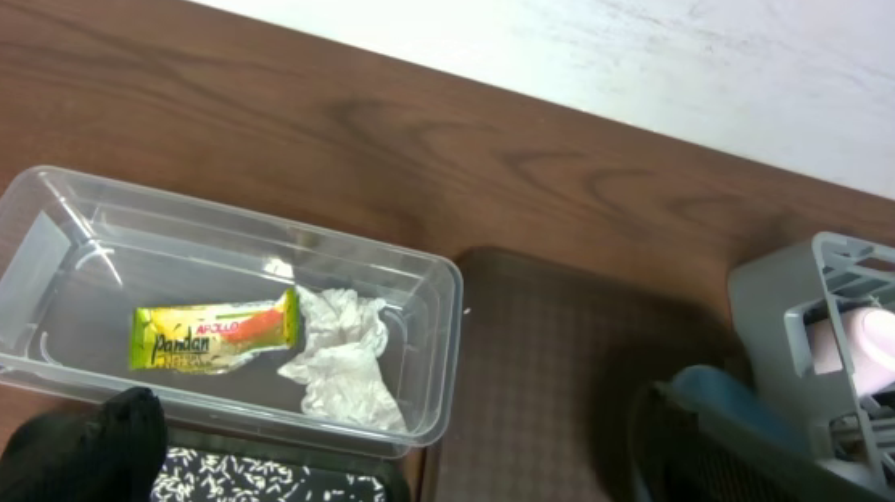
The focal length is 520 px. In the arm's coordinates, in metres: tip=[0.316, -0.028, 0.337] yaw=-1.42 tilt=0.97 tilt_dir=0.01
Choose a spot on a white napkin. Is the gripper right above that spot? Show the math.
White napkin: at (348, 396)
Spot straight below the gripper: (289, 486)
Offset right in the image ≈ 0.036 m
Offset up in the image ≈ 0.061 m
Image right, in the arm's axes = (cos(yaw), sin(yaw)) = (cos(-1.42), sin(-1.42)) = (0.150, -0.989)
Image up, in the arm's axes = (-sin(yaw), cos(yaw)) = (0.989, 0.150)
Move = offset right * image right + offset up * image up = 0.036 * (0.150, -0.989) + 0.061 * (0.989, 0.150) = (0.066, -0.026) m
Goal = tip + move = (0.316, -0.028) + (0.066, -0.026) = (0.382, -0.054) m
Distance to move = sqrt(0.066^2 + (-0.026)^2) = 0.071 m
Lined up (within 0.02 m)? 0.071 >= 0.02, so no
